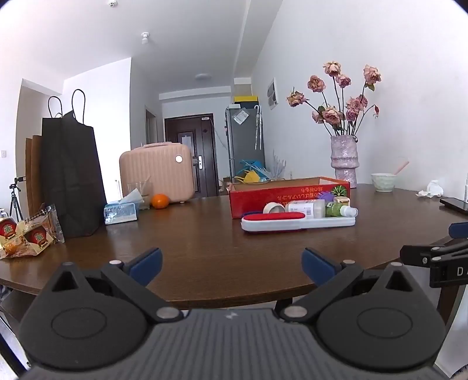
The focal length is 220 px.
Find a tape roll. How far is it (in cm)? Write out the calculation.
Pixel: (272, 207)
Opposite edges: (263, 208), (283, 206)
Size in pixels = sqrt((283 - 263)^2 + (208 - 206)^2) = 20 px
True size: about 4.4 cm
Distance from the camera = focal length * true size / size in pixels = 220 * 4.4 / 20 = 48.4 cm
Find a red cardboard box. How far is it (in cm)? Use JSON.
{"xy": [246, 197], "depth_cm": 54.5}
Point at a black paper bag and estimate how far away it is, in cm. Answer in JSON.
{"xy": [70, 168], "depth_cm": 43.8}
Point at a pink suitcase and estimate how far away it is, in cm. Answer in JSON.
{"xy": [166, 161], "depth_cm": 82.5}
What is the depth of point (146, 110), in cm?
358.0
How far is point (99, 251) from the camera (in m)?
0.366
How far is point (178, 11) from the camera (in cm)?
177.2
